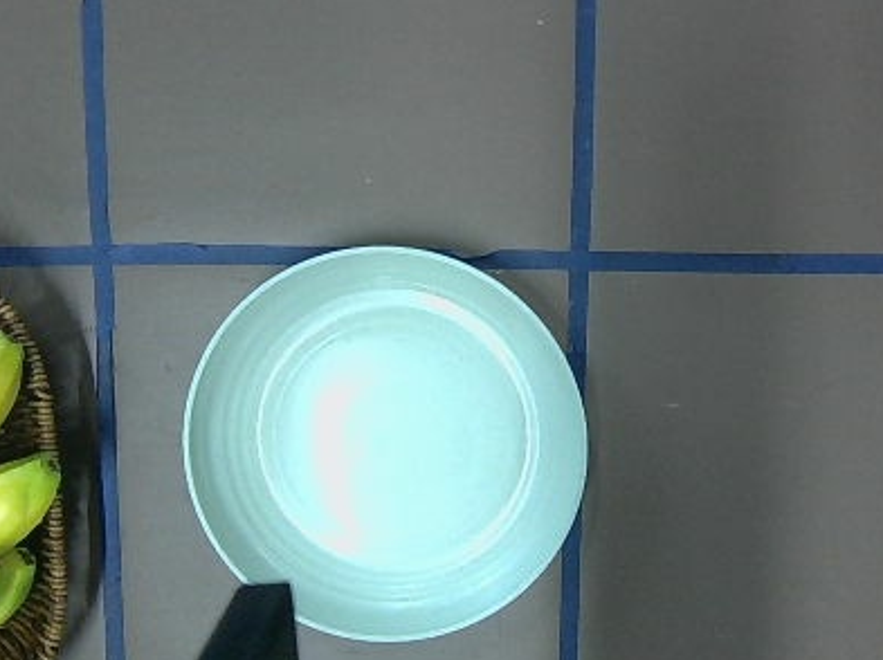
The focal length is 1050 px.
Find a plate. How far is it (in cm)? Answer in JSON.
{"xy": [385, 423], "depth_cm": 52.9}
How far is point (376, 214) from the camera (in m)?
0.521
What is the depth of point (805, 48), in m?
0.512
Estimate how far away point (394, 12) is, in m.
0.509
